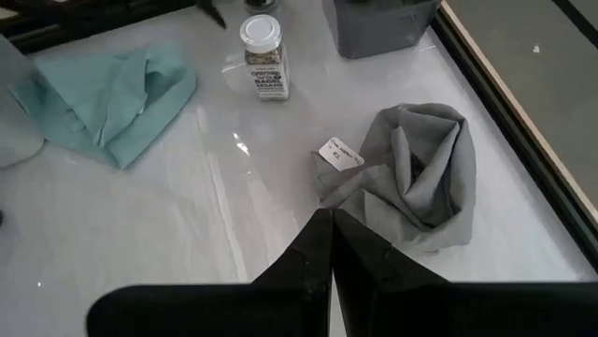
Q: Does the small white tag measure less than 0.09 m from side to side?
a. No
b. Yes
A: b.
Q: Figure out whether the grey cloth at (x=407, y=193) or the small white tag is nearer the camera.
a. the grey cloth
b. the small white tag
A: a.
